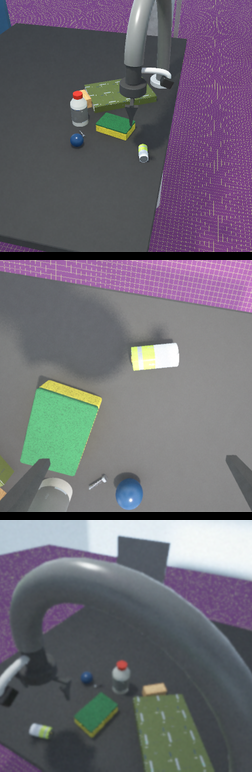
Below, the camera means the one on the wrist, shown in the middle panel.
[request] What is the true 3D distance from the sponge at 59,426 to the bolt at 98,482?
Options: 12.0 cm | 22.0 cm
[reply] 12.0 cm
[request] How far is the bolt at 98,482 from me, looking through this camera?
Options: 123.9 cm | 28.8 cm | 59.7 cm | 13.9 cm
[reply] 28.8 cm
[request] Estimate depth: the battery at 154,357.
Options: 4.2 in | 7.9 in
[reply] 7.9 in
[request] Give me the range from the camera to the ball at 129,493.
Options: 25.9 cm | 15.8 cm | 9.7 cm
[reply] 25.9 cm
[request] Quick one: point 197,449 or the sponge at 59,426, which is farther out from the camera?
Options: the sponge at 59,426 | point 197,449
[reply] point 197,449
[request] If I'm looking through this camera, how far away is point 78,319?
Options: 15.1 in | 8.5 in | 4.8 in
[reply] 8.5 in
